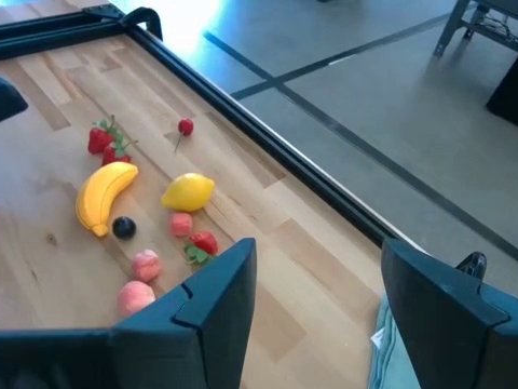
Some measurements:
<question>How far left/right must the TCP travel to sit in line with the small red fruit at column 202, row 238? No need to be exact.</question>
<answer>Something like 11 cm left.</answer>
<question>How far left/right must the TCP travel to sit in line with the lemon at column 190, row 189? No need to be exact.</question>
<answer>Something like 13 cm left.</answer>
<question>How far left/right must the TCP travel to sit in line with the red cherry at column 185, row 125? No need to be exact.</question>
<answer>Something like 16 cm left.</answer>
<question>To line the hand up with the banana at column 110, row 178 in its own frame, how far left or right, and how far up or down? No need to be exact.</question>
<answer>It's 22 cm left and 7 cm down.</answer>
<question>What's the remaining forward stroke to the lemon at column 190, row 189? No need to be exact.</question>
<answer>28 cm forward.</answer>
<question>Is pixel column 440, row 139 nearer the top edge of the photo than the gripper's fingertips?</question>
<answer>Yes.</answer>
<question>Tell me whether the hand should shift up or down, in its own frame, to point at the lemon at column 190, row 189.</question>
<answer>Move the gripper down.</answer>
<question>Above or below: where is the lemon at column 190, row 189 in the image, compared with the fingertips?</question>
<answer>In the image, the lemon at column 190, row 189 is above the fingertips.</answer>
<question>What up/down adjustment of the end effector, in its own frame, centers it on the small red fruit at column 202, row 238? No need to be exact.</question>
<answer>You'd move 12 cm down.</answer>
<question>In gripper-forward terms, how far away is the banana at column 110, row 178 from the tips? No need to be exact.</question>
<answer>Roughly 28 cm ahead of the tips.</answer>
